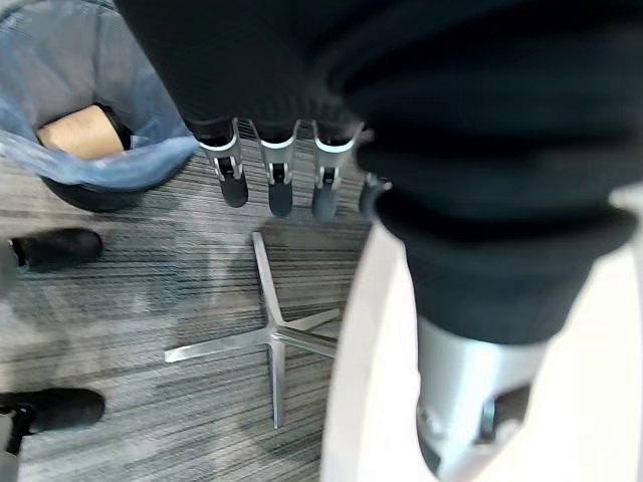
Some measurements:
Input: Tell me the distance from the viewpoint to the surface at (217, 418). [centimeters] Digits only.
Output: 63.4
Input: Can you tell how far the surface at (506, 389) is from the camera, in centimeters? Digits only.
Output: 6.7
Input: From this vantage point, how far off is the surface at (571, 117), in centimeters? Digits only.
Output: 4.3
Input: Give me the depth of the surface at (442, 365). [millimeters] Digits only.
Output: 72
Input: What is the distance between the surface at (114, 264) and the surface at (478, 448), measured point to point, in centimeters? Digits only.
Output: 63.2
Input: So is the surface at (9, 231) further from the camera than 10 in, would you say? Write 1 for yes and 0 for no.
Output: 1
